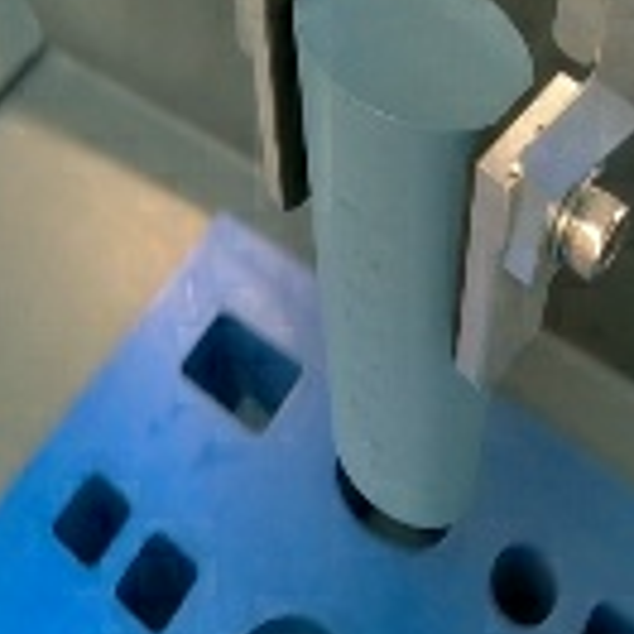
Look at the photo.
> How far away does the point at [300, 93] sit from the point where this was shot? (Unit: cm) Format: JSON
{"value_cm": 13.3}
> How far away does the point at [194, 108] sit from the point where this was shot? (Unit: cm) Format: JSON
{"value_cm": 42.2}
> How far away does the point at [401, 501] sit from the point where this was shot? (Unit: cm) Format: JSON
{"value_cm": 16.5}
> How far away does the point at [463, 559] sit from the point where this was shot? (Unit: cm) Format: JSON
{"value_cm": 24.6}
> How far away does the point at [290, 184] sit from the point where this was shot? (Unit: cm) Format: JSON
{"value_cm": 14.1}
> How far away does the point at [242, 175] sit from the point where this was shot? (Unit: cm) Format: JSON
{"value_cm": 41.2}
